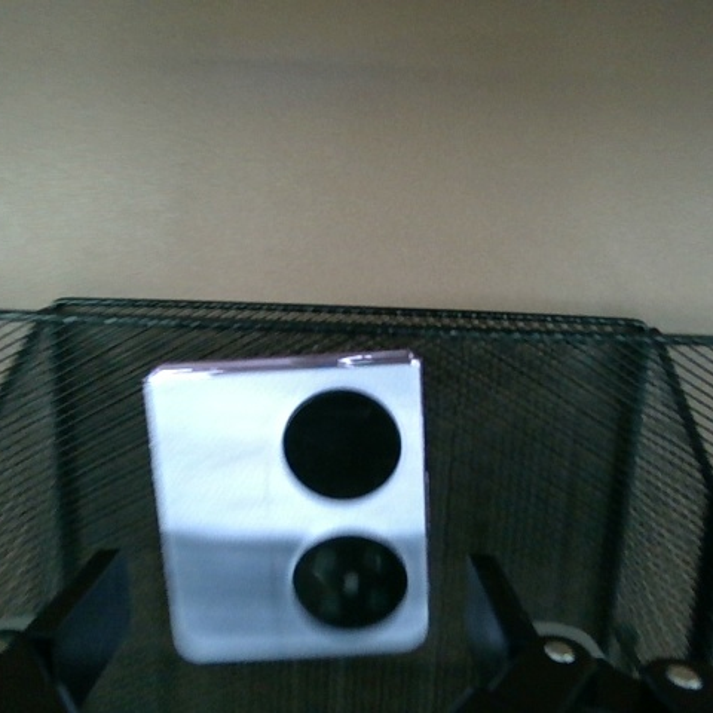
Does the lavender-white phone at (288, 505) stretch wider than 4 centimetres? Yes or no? Yes.
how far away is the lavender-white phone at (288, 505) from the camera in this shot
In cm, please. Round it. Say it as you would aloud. Sixteen centimetres.
